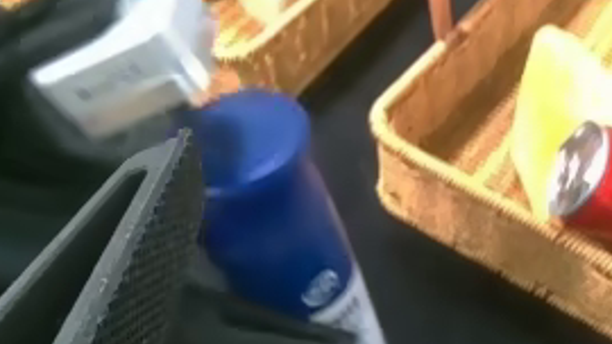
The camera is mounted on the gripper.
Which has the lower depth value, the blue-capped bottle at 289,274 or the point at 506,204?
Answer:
That would be the blue-capped bottle at 289,274.
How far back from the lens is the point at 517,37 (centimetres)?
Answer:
It's about 52.4cm away.
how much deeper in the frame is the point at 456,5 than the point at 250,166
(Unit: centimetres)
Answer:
That's about 33.7cm.
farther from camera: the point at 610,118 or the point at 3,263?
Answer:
I think the point at 610,118.
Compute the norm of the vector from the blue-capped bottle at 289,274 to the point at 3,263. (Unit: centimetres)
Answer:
Looks like 8.7cm.
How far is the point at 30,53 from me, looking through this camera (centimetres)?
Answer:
Estimated at 21.8cm.
